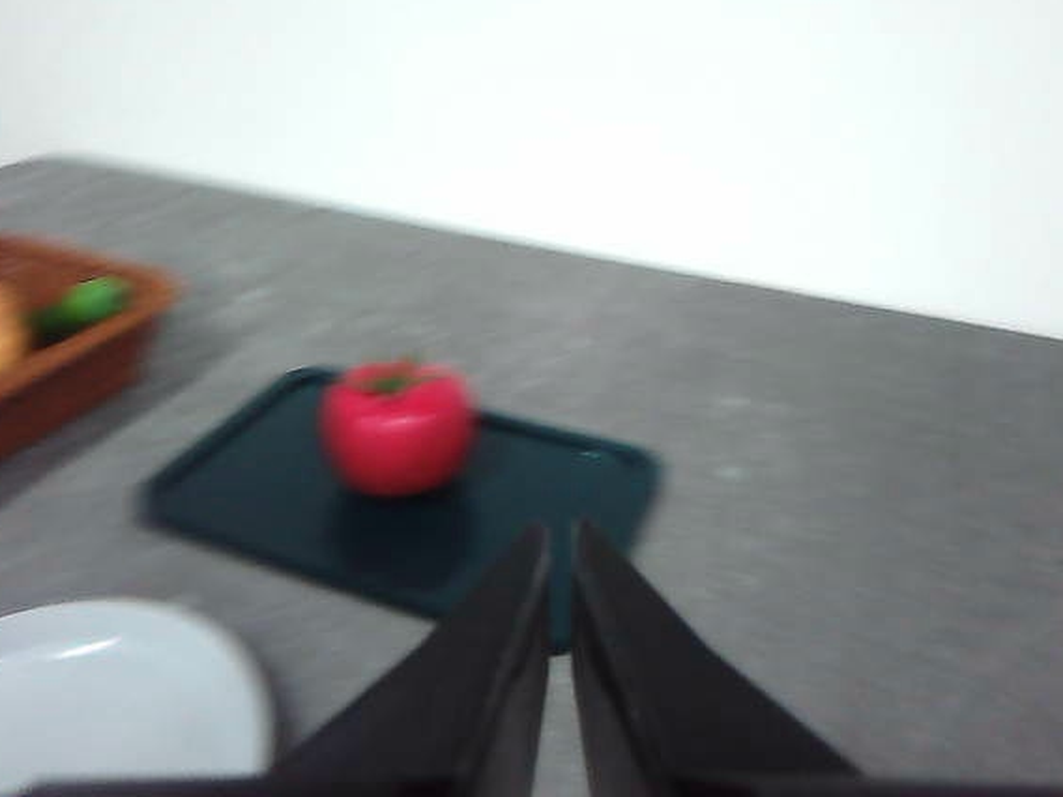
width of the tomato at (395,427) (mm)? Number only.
84
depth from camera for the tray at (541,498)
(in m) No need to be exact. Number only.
0.48
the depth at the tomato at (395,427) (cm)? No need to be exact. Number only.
44
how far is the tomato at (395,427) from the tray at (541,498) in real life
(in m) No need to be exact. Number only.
0.10
